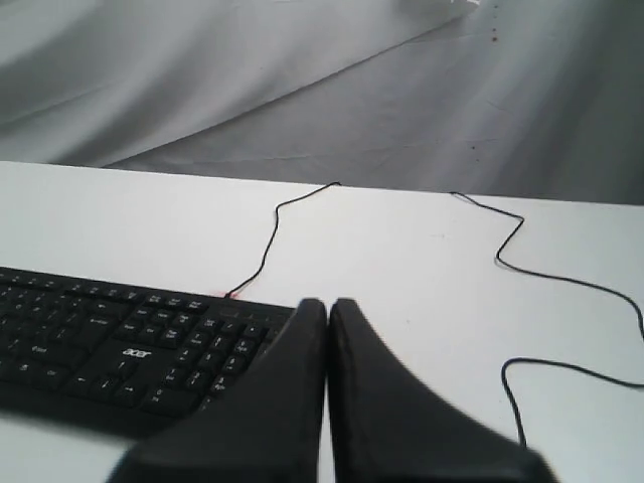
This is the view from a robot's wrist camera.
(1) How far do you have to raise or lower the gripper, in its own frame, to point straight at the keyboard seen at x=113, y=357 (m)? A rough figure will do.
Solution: Down by 0.15 metres.
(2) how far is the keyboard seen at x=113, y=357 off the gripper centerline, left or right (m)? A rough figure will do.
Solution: Left by 0.16 metres.
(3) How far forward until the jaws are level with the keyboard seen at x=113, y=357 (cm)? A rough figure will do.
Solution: 22 centimetres.
